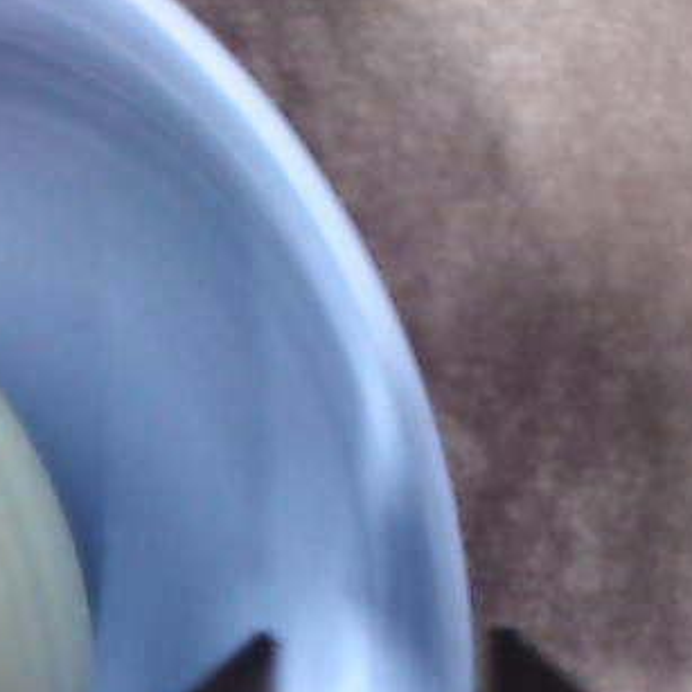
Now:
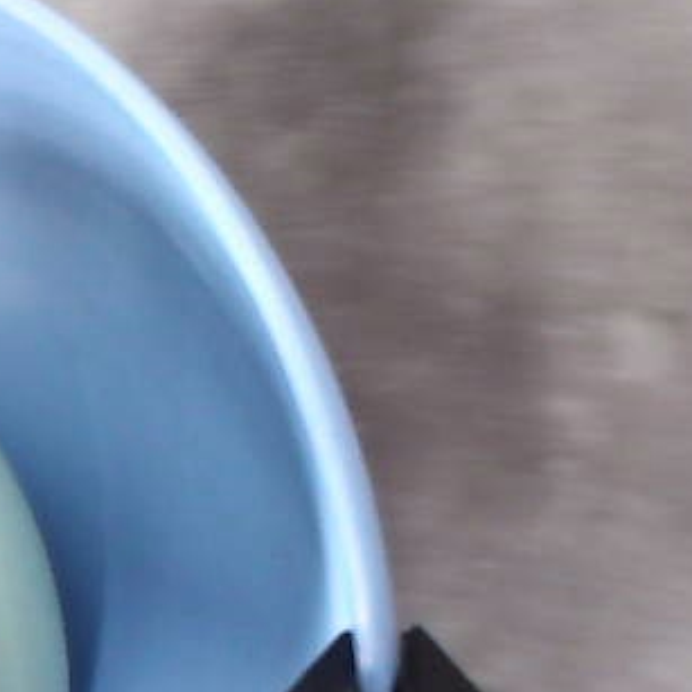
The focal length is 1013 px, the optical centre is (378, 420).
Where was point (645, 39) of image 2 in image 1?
out of view
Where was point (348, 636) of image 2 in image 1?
on the gripper
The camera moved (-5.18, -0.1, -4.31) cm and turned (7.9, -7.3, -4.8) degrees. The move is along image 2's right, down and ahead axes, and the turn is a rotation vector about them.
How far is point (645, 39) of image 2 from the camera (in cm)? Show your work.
In image 1: out of view, so can't triangulate
Depth ~ 20.1 cm
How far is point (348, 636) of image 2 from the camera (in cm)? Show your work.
In image 1: it moves with the camera, so can't triangulate
Depth ~ 11.9 cm
